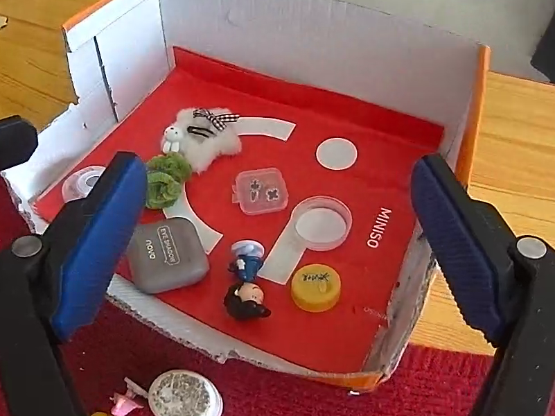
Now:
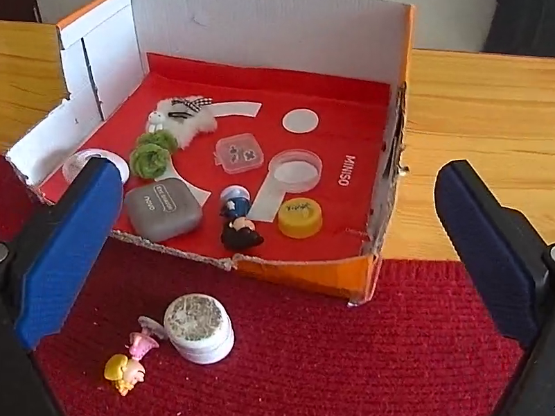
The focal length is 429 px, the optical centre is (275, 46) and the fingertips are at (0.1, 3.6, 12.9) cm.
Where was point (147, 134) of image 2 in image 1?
[160, 157]
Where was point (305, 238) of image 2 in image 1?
[318, 312]
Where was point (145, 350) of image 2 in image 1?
[128, 410]
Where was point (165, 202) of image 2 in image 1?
[167, 251]
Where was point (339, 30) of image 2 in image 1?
[394, 57]
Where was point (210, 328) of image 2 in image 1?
[195, 412]
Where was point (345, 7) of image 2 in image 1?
[404, 32]
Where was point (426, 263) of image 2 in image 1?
[443, 353]
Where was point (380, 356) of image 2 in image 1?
out of view
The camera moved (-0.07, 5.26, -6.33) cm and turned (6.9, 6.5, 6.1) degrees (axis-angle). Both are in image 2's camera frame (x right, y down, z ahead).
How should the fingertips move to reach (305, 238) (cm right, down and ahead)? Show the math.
In image 1: (318, 312)
Lens distortion: too large to triangulate
Estimated depth ≈ 26.2 cm
Right of the camera ≈ 1.9 cm
Down from the camera ≈ 12.6 cm
Offset = (right, down, depth) − fingertips = (1.9, 12.6, 26.2) − (0.1, 3.6, 12.9) = (1.8, 9.0, 13.3) cm
Between the fingers? no
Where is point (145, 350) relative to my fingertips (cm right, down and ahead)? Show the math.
In image 1: (128, 410)
Lens distortion: too large to triangulate
Estimated depth ≈ 18.7 cm
Right of the camera ≈ -7.3 cm
Down from the camera ≈ 17.0 cm
Offset = (right, down, depth) − fingertips = (-7.3, 17.0, 18.7) − (0.1, 3.6, 12.9) = (-7.4, 13.4, 5.8) cm
Between the fingers? no
